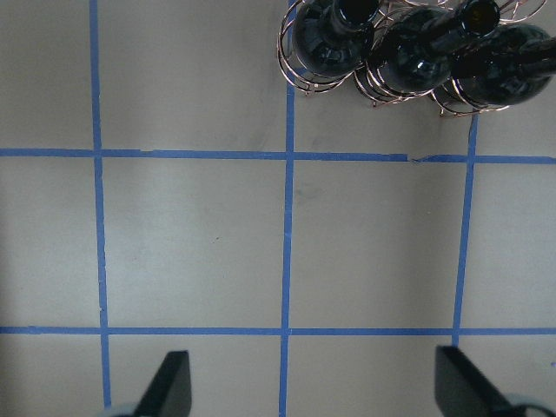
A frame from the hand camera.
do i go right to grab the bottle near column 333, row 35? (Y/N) Y
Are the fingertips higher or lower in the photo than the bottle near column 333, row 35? lower
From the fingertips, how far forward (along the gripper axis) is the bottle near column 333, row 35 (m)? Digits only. 0.178
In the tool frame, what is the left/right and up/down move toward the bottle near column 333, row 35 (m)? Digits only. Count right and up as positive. [0.030, 0.182]
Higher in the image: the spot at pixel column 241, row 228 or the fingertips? the spot at pixel column 241, row 228
